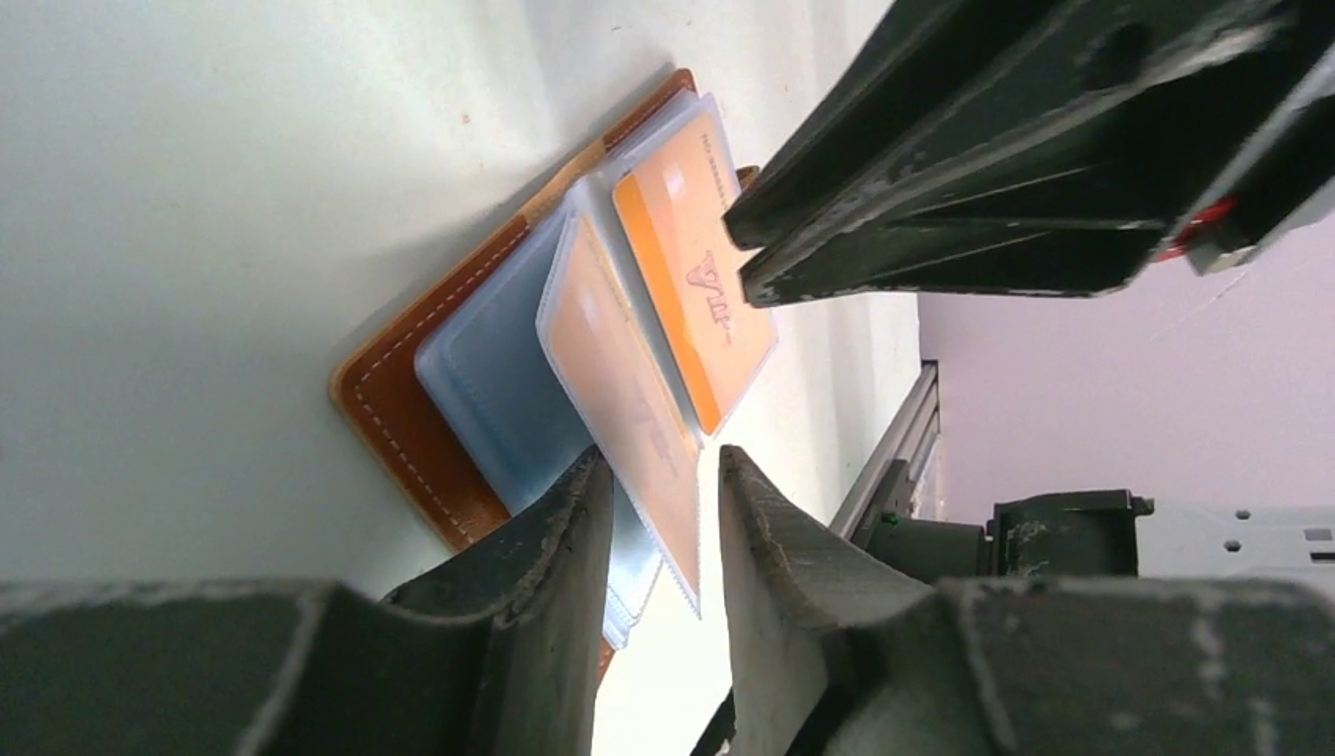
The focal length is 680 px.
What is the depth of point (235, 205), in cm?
10.0
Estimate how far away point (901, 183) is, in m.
0.12
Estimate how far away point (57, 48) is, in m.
0.08
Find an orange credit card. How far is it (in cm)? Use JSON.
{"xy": [674, 196], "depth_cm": 19.0}
